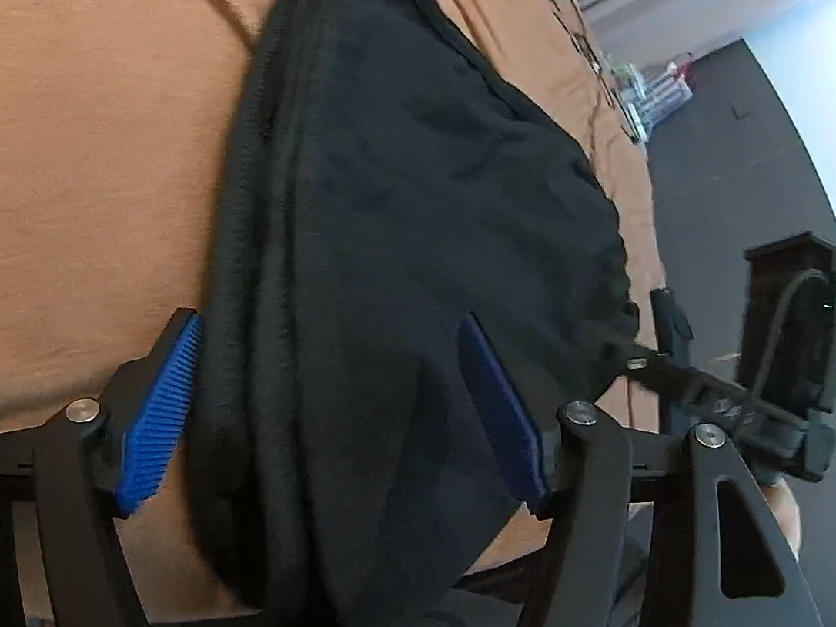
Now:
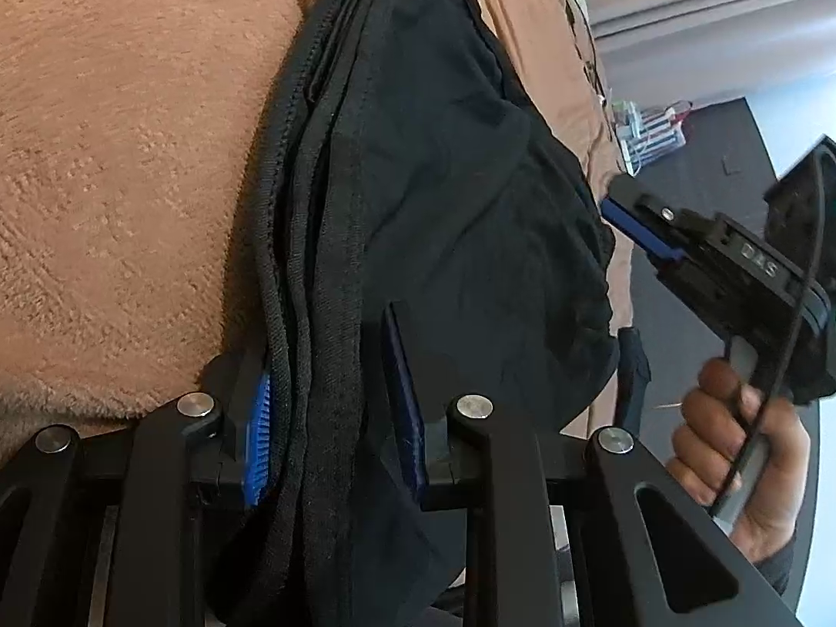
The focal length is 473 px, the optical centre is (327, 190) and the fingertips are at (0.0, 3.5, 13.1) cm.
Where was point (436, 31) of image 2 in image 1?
[391, 48]
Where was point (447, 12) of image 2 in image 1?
[402, 28]
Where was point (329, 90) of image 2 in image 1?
[282, 127]
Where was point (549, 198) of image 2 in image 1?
[546, 185]
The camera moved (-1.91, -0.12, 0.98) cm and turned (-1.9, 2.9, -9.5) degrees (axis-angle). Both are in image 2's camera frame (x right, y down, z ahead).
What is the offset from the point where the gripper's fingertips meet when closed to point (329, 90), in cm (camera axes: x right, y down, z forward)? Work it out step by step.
Same point in image 1: (282, 127)
Lens distortion: small
Without the rotation = (282, 127) rotated by (1.9, -2.9, 9.5) degrees = (270, 102)
Disparity in x = 270 - 329 = -59 px
Pixels from centre = 270 - 327 = -57 px
Depth = (focal length * move right - pixels from centre * move ahead) / disparity = (473 * (-1.91) - (-57) * 0.98) / (-59) = (-903.43 - (-55.86)) / (-59) = -847.57 / (-59) = 14.4 cm
Right of the camera = (x - centre x) * depth / focal length = (329 - 327) * 14.4 / 473 = 0.1 cm
Down from the camera = (y - centre y) * depth / focal length = (90 - 190) * 14.4 / 473 = -3.0 cm
Offset = (right, down, depth) - fingertips = (0.1, -3.0, 14.4) - (0.0, 3.5, 13.1) = (0.1, -6.5, 1.3) cm
If I closed now, would that point be between the fingertips? no
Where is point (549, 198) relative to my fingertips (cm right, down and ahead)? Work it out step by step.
Same point in image 1: (546, 185)
Lens distortion: too large to triangulate
Depth by eye ≈ 26.9 cm
Right of the camera ≈ 13.7 cm
Down from the camera ≈ 0.5 cm
Offset = (right, down, depth) - fingertips = (13.7, 0.5, 26.9) - (0.0, 3.5, 13.1) = (13.7, -3.0, 13.8) cm
If I closed now, would that point be between the fingertips? no
